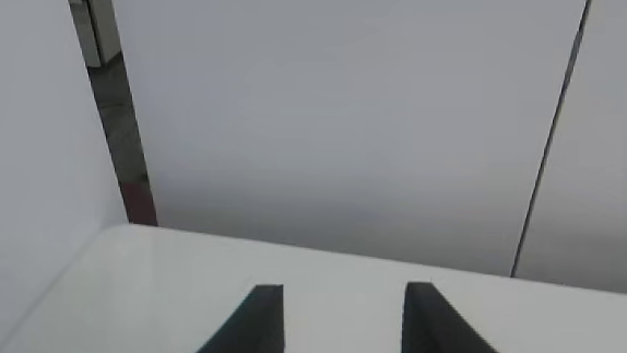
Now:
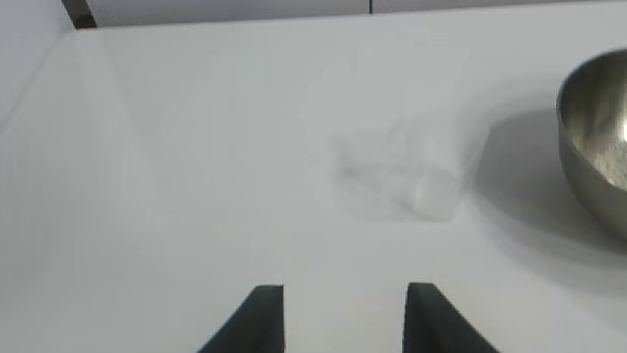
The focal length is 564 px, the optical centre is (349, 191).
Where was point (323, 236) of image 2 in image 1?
out of view
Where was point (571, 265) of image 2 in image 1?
out of view
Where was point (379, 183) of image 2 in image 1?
out of view
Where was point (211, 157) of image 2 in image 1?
out of view
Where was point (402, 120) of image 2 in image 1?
out of view
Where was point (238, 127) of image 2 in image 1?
out of view
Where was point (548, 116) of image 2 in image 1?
out of view
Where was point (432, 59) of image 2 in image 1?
out of view
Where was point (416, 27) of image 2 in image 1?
[623, 352]
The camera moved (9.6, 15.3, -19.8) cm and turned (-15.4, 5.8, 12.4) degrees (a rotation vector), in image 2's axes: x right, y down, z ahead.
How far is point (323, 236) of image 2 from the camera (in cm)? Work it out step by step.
Match in image 1: out of view, so can't triangulate
Depth by eye: about 48.0 cm
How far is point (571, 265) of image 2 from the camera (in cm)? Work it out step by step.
Match in image 1: out of view, so can't triangulate
Depth by eye: about 45.3 cm
